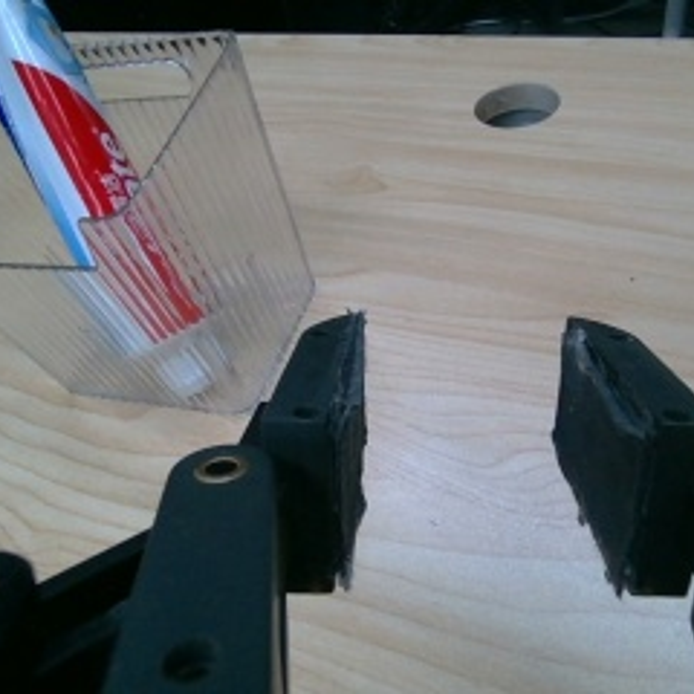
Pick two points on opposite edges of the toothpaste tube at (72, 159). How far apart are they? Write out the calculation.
Physical size ≈ 3.3 cm
Opposite edges: (33, 179), (116, 138)
Size in the image = √((116 − 33)² + (179 − 138)²) = 93 px
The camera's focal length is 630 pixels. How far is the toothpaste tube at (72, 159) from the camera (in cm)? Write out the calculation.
Depth = focal length × physical size ÷ size in the image = 630 × 3.3 ÷ 93 = 22.4 cm
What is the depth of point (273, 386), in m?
0.266
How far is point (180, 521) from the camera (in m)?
0.062
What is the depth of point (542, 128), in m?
0.349
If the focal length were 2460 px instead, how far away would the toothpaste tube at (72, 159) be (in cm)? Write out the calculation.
Depth = focal length × physical size ÷ size in the image = 2460 × 3.3 ÷ 93 = 87.3 cm
